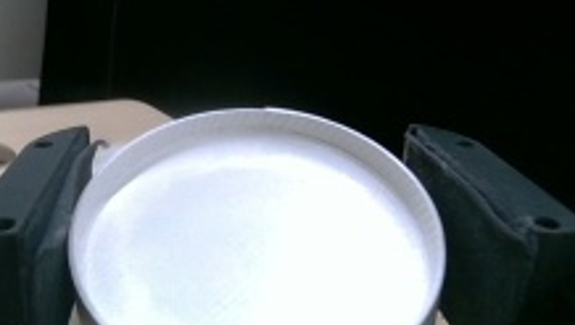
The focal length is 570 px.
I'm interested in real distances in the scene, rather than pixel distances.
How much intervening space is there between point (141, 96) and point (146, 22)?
7.98 inches

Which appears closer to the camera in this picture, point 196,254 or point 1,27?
point 196,254

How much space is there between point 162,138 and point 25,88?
1783 mm

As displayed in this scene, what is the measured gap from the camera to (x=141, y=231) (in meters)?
0.087

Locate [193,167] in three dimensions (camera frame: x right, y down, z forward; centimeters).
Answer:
(-1.6, 0.1, 9.6)

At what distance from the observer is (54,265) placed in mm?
77

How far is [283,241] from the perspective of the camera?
0.088 metres

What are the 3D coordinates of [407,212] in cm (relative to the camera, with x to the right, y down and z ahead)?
(1.8, 0.8, 9.2)

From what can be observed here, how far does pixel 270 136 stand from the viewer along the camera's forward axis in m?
0.102

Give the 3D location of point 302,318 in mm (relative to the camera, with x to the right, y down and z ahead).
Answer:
(2, 21, 80)

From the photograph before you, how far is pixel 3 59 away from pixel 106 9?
38.9 centimetres

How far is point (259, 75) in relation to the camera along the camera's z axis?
132.4 centimetres

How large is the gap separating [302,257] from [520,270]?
2.8cm

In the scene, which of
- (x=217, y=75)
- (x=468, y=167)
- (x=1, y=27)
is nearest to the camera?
(x=468, y=167)

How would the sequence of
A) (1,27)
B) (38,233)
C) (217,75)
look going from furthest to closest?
(1,27)
(217,75)
(38,233)

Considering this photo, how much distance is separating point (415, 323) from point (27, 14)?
1765 mm

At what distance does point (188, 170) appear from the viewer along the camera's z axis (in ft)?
0.313

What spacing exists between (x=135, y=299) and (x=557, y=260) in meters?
0.054

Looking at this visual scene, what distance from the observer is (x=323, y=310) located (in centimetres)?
8.1

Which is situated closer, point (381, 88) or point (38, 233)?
point (38, 233)

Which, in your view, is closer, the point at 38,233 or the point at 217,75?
the point at 38,233

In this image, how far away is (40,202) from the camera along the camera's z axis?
74 mm

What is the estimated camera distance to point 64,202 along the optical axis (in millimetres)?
83
